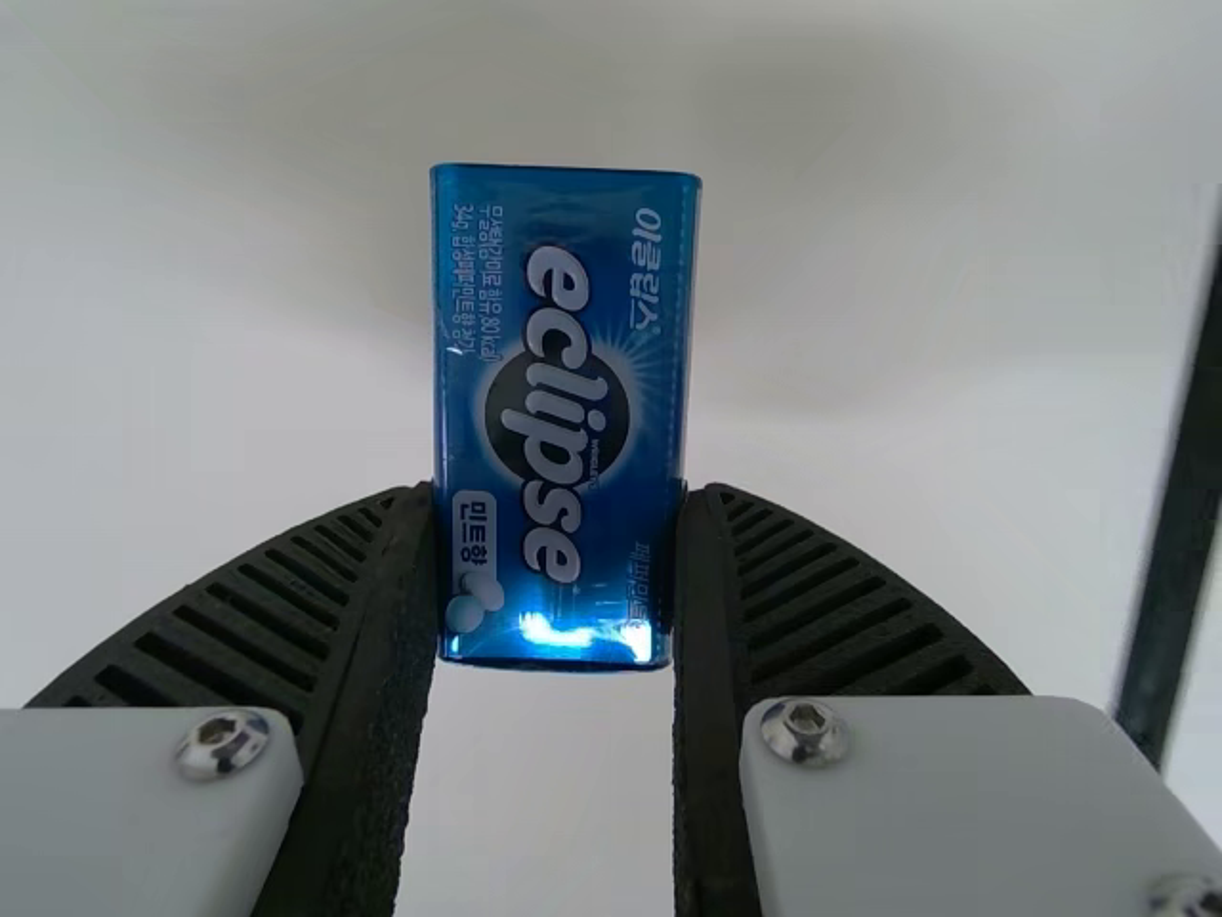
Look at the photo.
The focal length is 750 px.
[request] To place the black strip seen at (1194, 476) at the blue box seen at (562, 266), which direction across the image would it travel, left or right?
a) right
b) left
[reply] b
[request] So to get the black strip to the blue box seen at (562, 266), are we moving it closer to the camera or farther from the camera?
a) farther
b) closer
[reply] b
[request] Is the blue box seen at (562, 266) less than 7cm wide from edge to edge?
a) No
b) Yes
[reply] b
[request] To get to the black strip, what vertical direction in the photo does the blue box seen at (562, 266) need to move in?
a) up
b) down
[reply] b
